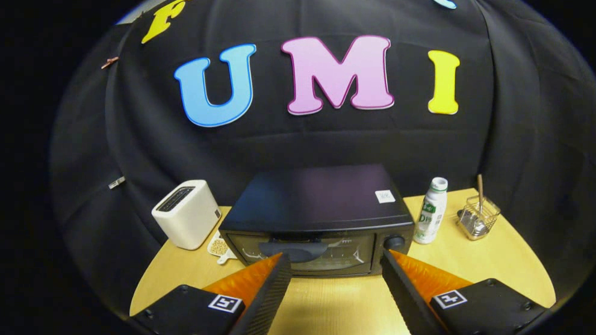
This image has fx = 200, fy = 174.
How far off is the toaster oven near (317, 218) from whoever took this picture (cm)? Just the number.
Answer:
29.4
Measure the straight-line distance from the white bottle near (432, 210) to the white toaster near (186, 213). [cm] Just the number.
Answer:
62.0
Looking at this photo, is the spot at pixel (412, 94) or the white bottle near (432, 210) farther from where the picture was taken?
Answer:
spot at pixel (412, 94)
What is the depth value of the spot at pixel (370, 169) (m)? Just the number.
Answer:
0.411
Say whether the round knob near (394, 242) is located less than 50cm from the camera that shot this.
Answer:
yes
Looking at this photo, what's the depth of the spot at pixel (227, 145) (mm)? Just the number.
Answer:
743
